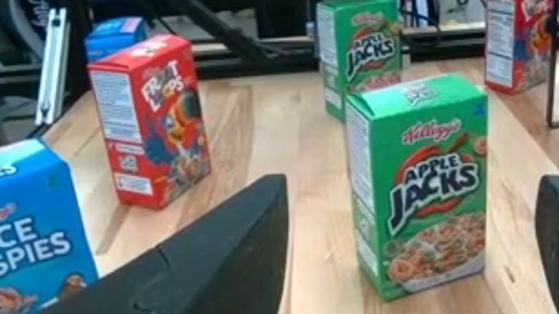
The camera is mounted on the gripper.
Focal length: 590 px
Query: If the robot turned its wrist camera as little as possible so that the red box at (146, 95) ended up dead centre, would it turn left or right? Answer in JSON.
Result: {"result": "left"}
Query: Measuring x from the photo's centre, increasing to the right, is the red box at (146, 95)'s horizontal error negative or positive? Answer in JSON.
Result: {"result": "negative"}
